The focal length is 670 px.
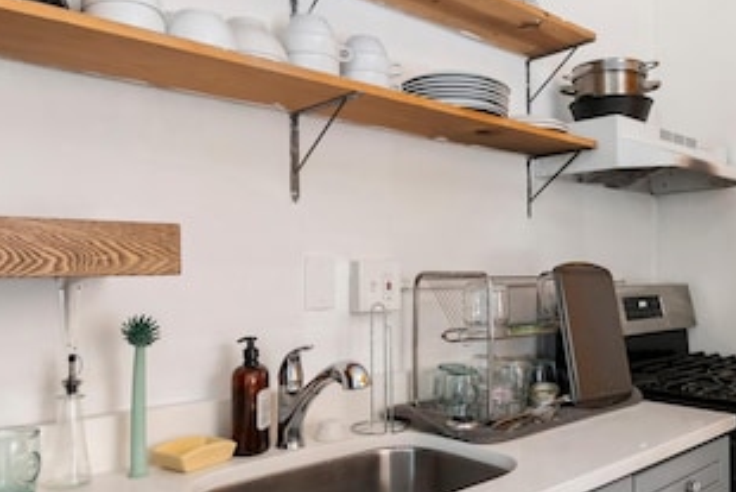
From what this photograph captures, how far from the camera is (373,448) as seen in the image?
5.09 feet

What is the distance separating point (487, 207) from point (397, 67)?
0.52 m

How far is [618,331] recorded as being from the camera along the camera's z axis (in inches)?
75.1

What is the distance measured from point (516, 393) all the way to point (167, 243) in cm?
100

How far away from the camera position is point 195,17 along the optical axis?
1311 millimetres

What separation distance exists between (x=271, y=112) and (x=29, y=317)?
650 millimetres

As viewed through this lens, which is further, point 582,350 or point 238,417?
point 582,350

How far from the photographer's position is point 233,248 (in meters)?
1.56

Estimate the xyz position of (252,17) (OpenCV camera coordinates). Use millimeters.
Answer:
(-245, -514, 1608)

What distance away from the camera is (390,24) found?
6.08 feet

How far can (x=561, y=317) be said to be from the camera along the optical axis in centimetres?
182

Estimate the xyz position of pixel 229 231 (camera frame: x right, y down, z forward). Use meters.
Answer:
(-0.29, -0.03, 1.56)

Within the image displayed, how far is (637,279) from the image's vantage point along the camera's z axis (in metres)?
2.54

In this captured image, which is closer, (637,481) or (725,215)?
(637,481)

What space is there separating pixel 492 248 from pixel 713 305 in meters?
1.04

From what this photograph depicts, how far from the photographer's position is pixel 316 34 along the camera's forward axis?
1459 mm

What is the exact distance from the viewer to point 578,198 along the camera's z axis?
7.66 ft

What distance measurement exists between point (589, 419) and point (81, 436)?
1144 mm

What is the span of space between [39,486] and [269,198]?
0.72 m

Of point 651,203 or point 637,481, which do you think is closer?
point 637,481

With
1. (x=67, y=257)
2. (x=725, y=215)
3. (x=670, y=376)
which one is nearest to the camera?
(x=67, y=257)

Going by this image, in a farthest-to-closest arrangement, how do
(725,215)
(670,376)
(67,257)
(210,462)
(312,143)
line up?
(725,215), (670,376), (312,143), (210,462), (67,257)

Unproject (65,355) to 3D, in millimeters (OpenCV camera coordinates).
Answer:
(-545, 206, 1357)
